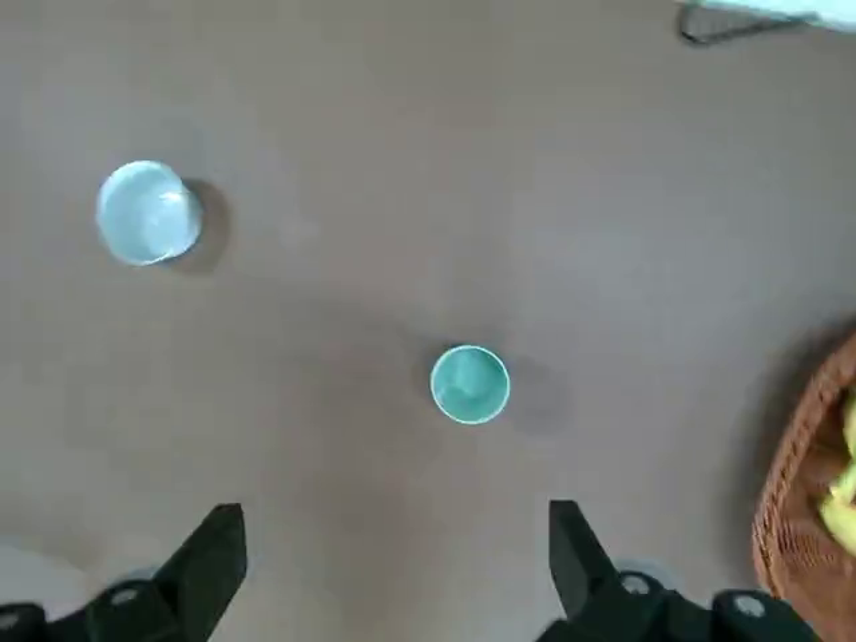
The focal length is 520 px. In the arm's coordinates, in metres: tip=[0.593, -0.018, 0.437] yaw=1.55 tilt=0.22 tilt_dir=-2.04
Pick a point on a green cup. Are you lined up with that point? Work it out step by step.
Green cup: pixel (471, 381)
Spot straight below the gripper: (498, 365)
Gap right in the picture ~ -0.032 m
Gap up in the picture ~ -0.019 m
Picture right, in the arm's axes = (cos(yaw), sin(yaw)) = (cos(1.55), sin(1.55)) = (0.021, 1.000)
Picture up, in the arm's axes = (-sin(yaw), cos(yaw)) = (-1.000, 0.021)
Move = gap right * picture right + gap up * picture up = -0.032 * (0.021, 1.000) + (-0.019) * (-1.000, 0.021) = (0.018, -0.032) m
New position = tip + move = (0.593, -0.018) + (0.018, -0.032) = (0.611, -0.050) m
Distance to move = sqrt(0.018**2 + (-0.032)**2) = 0.037 m
Lined up (within 0.02 m)? 0.037 >= 0.02, so no
